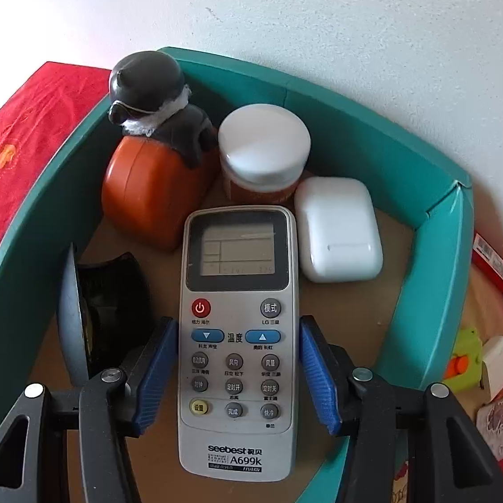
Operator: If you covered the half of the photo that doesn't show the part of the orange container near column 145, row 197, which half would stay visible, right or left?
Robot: Left
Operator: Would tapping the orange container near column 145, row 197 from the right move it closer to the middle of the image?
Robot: No
